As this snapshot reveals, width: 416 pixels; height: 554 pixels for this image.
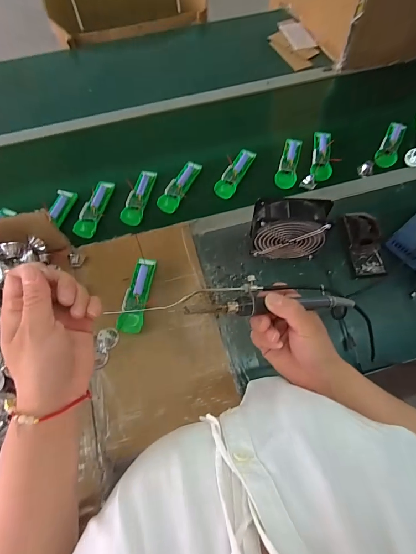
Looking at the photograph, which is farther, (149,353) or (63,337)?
(149,353)

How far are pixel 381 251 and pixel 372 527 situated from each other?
2.036 ft

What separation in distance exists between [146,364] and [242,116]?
109.0cm

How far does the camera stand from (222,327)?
2.102ft

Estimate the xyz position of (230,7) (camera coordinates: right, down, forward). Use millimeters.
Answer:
(154, -1851, 2139)

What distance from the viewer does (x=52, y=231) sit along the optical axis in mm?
656

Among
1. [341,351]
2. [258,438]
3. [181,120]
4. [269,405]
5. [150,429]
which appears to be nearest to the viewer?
[258,438]

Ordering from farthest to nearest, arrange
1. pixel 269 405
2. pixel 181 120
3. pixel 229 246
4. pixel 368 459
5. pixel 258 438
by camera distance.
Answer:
pixel 181 120
pixel 229 246
pixel 269 405
pixel 258 438
pixel 368 459

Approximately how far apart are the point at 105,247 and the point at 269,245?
0.361 m

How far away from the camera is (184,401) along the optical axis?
588 mm

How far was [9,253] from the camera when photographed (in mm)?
586

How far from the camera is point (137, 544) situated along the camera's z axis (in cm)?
19.5

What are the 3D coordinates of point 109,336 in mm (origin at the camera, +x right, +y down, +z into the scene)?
(-196, 118, 617)

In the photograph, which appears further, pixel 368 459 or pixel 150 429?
pixel 150 429

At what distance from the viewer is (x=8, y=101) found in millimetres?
1040

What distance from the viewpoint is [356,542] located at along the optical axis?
16.9 cm

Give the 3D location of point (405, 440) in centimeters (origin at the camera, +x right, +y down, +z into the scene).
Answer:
(15.0, 12.4, 23.7)

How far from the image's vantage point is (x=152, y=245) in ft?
2.302

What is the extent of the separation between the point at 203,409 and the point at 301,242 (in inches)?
14.71

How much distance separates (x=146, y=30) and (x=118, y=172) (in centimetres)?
55.6

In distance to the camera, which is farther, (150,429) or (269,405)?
(150,429)

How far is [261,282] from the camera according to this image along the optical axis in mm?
681

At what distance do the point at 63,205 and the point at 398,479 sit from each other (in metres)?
0.773
